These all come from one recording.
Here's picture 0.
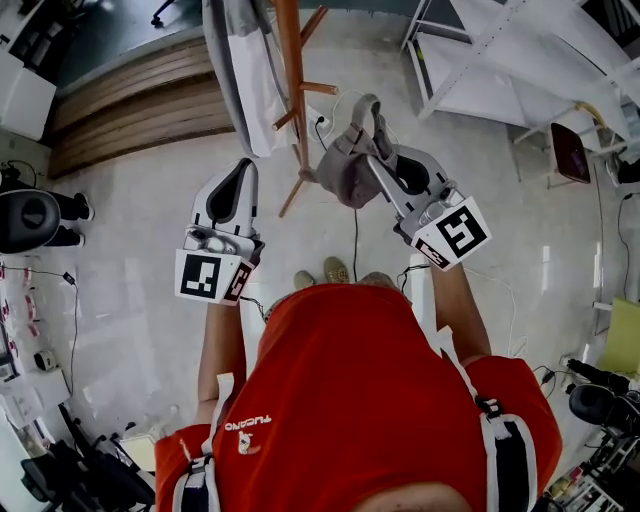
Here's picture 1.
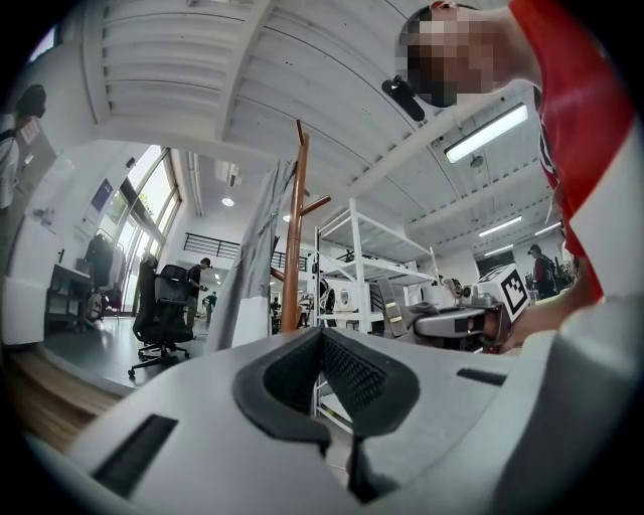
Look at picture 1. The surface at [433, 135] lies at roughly 120 cm from the camera.
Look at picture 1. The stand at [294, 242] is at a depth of 35 cm.
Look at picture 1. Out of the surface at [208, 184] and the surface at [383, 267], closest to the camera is the surface at [383, 267].
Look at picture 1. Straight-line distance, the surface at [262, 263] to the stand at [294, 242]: 9 cm.
